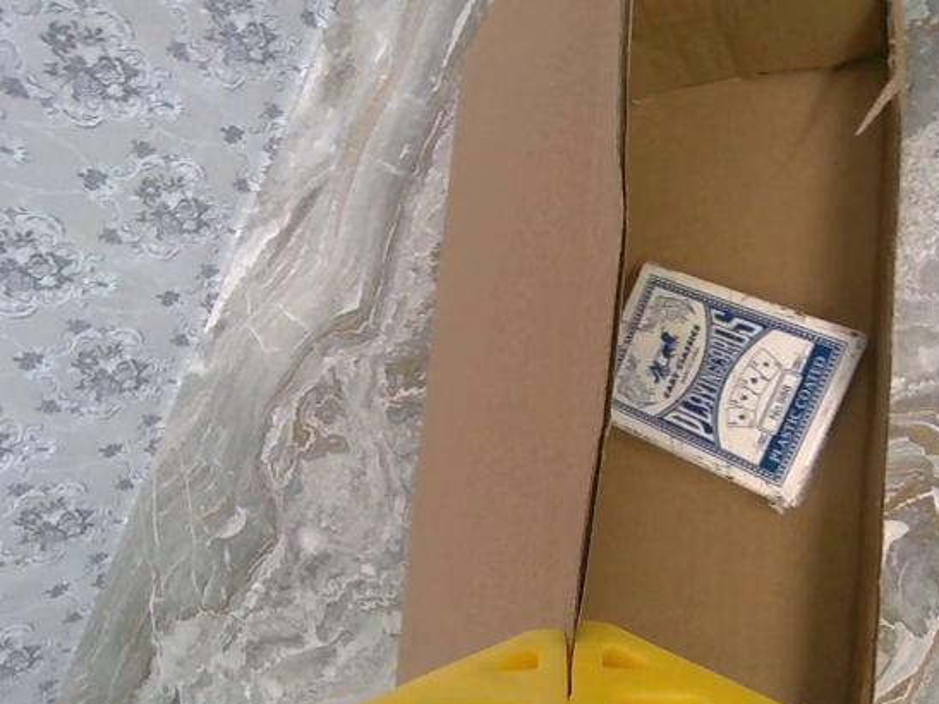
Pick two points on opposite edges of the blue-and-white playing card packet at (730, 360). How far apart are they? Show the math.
True size ≈ 6.4 cm
Edge pixels: (690, 458), (756, 300)
Size in the image = √((756 - 690)² + (458 - 300)²) = 171 px
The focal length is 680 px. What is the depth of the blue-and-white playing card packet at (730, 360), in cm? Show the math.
Distance from the camera = focal length · true size / size in the image = 680 · 6.4 / 171 = 25.5 cm
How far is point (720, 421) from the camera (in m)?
0.25
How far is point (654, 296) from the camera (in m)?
0.27
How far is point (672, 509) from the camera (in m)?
0.27
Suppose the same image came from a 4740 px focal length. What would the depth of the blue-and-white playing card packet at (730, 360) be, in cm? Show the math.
Distance from the camera = focal length · true size / size in the image = 4740 · 6.4 / 171 = 177.4 cm
